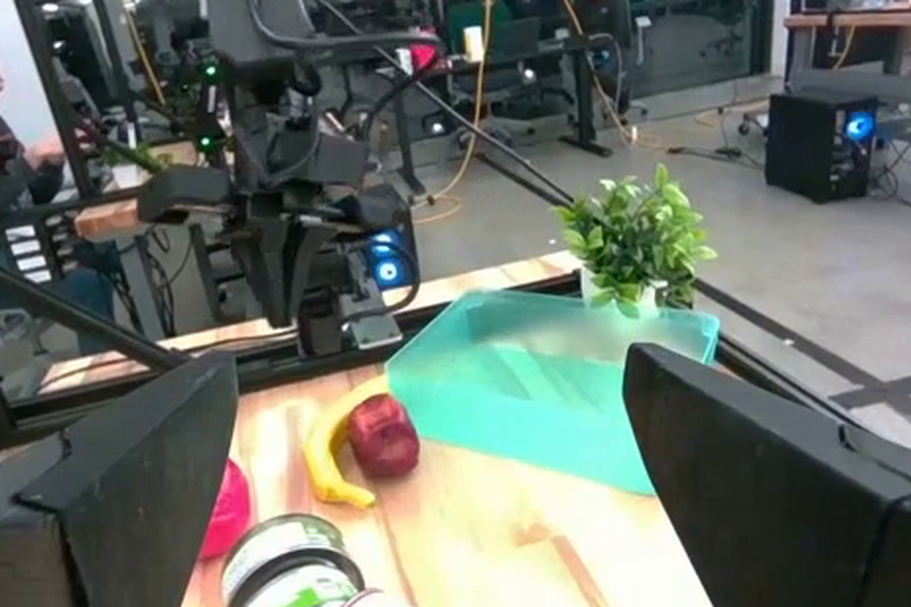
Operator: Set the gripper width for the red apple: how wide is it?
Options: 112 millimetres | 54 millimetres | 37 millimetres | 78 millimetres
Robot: 54 millimetres
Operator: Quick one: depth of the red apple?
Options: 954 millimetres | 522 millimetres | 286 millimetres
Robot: 522 millimetres
